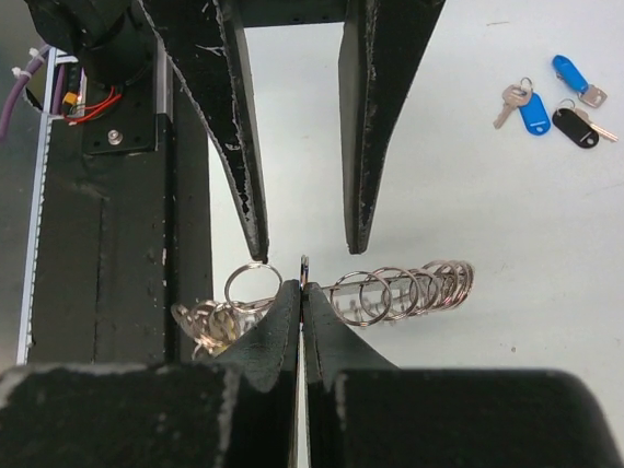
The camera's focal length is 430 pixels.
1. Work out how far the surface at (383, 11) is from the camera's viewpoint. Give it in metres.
Somewhere near 0.097 m.
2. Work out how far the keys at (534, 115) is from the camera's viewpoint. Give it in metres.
Somewhere near 0.415 m.
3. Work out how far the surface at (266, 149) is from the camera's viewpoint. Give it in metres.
Somewhere near 0.416 m.
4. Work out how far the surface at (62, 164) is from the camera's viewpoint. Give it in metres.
Somewhere near 0.409 m.
